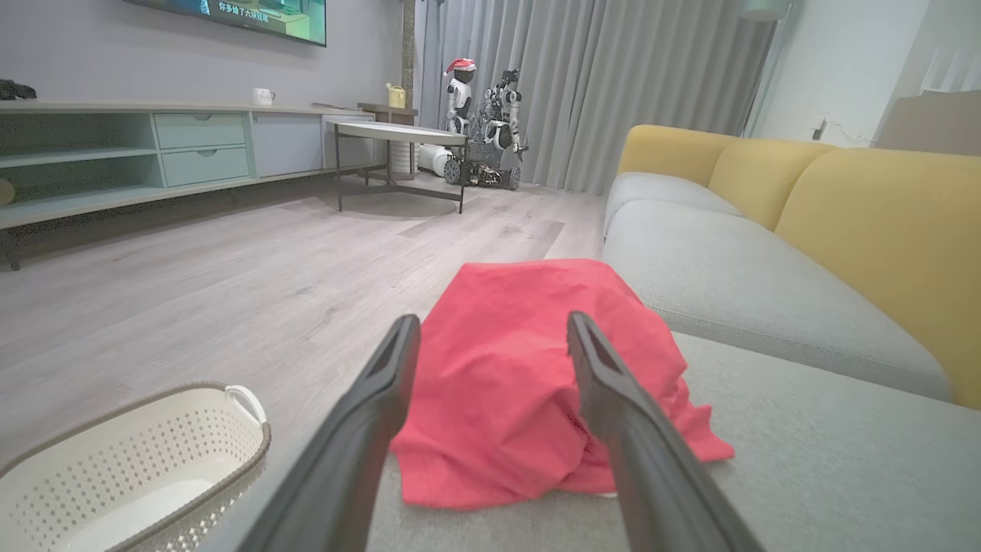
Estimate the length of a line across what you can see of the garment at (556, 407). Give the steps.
True size ≈ 16.0 cm
Endpoints: (539, 262), (567, 490)
Size in pixels = √((567 - 539)² + (490 - 262)²) = 230 px
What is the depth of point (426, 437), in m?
0.27
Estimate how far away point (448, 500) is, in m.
0.24
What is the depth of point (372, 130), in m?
1.88
